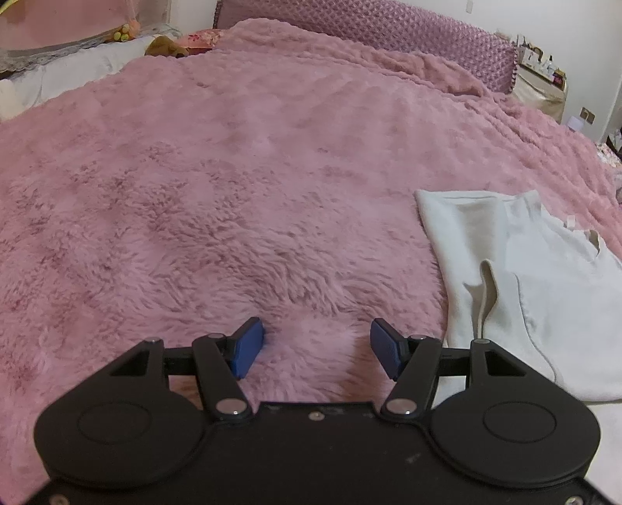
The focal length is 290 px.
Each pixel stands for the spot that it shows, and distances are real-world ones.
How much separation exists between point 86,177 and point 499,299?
38.2 cm

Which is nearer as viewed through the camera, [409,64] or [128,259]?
[128,259]

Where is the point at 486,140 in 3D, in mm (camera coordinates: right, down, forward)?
(397, -267, 570)

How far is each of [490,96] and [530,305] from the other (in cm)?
134.5

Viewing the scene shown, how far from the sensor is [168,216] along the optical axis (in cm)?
20.1

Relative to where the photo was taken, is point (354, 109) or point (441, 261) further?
point (354, 109)

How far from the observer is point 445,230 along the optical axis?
0.25 meters

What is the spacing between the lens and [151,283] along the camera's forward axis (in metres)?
0.16

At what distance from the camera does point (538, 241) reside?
0.886 ft

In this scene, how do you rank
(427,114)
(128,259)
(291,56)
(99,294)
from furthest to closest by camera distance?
(291,56), (427,114), (128,259), (99,294)

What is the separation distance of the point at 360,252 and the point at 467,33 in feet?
6.19

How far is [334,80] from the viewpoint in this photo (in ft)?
2.18

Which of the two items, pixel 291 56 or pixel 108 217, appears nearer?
pixel 108 217

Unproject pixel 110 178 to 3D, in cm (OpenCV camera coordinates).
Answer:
(-20.3, -7.4, 22.7)

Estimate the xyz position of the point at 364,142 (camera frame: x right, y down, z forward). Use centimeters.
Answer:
(6.3, -15.1, 37.6)

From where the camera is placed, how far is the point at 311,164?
0.30 meters

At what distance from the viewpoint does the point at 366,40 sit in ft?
4.45

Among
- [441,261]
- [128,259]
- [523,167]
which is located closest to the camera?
[128,259]

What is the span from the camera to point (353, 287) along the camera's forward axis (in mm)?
182

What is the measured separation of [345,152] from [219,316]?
0.847 ft

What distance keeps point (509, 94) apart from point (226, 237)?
1992 mm

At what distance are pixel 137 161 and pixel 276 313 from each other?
229mm

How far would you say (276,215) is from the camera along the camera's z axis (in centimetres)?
22.0
